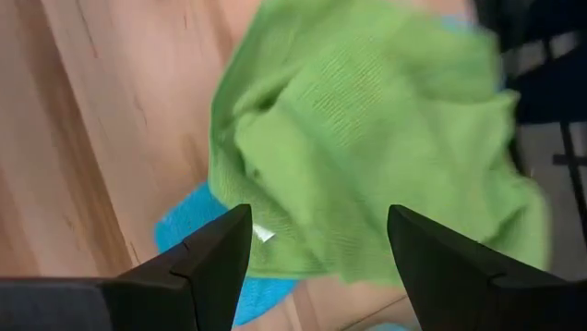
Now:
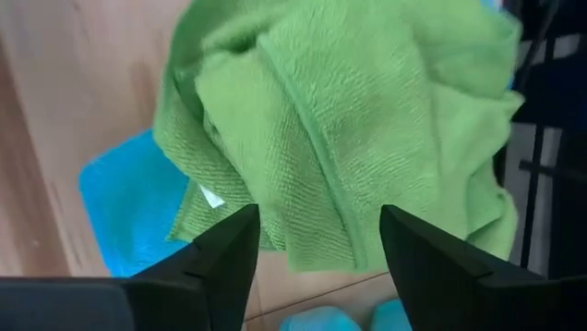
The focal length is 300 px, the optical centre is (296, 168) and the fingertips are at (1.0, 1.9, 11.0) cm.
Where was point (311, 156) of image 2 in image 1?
[338, 179]
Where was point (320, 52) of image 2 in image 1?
[330, 94]
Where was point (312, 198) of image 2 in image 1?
[348, 213]
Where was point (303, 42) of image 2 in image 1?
[315, 89]
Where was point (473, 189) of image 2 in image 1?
[494, 182]
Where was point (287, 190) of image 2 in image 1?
[326, 211]
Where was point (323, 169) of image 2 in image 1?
[350, 188]
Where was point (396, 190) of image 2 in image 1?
[418, 194]
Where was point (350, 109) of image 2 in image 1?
[362, 134]
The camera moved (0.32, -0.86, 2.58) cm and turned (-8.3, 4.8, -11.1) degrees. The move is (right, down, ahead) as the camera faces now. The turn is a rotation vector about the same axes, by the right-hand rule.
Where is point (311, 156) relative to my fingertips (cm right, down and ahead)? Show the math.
Same point in image 1: (338, 179)
Lens distortion: small
Without the rotation = (338, 179) rotated by (8.3, -4.8, 11.1) degrees = (314, 141)
Shift in y = 141 - 156 = -15 px
Pixels from centre = 141 - 168 = -27 px
Depth = (focal length * move down - pixels from centre * move ahead) / shift = (300 * (-0.86) - (-27) * 2.58) / (-15) = (-258 - (-69.66)) / (-15) = -188.34 / (-15) = 12.6 cm
Right of the camera = (x - centre x) * depth / focal length = (311 - 296) * 12.6 / 300 = 0.6 cm
Down from the camera = (y - centre y) * depth / focal length = (156 - 168) * 12.6 / 300 = -0.5 cm
From the fingertips = (right, down, depth) - fingertips = (0.6, -0.5, 12.6) - (1.0, 1.9, 11.0) = (-0.4, -2.4, 1.6) cm
If I closed now, would that point be between the fingertips? no
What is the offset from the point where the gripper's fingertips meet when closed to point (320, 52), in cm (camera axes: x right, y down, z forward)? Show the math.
Same point in image 1: (330, 94)
Lens distortion: small
Without the rotation = (330, 94) rotated by (8.3, -4.8, 11.1) degrees = (324, 53)
Shift in x = 324 - 320 = 4 px, too small to triangulate
Depth by eye ~ 11.5 cm
Right of the camera = (x - centre x) * depth / focal length = (320 - 296) * 11.5 / 300 = 0.9 cm
Down from the camera = (y - centre y) * depth / focal length = (52 - 168) * 11.5 / 300 = -4.4 cm
From the fingertips = (right, down, depth) - fingertips = (0.9, -4.4, 11.5) - (1.0, 1.9, 11.0) = (-0.1, -6.3, 0.5) cm
If I closed now, would that point be between the fingertips? no
